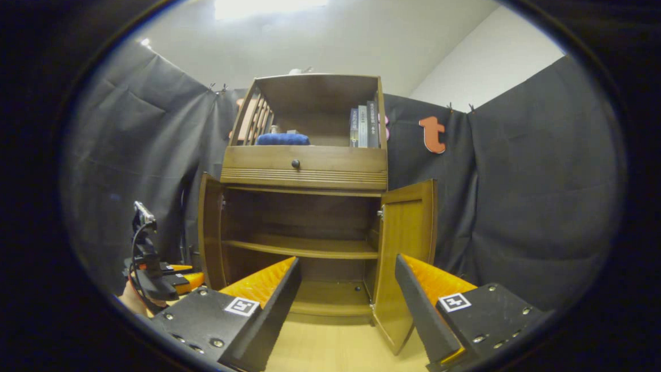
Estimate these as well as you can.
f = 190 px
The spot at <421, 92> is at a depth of 239 centimeters.
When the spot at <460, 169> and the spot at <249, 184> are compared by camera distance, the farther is the spot at <460, 169>.
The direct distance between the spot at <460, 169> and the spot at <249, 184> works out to 119 centimeters.
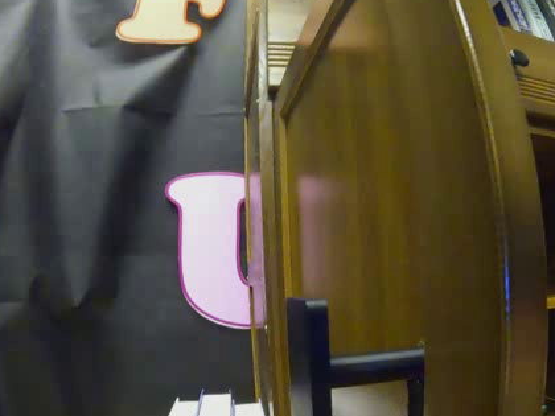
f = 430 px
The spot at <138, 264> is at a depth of 66 centimeters.
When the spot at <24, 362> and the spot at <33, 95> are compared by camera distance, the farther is the spot at <33, 95>.
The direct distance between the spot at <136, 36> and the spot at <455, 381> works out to 83 centimeters.
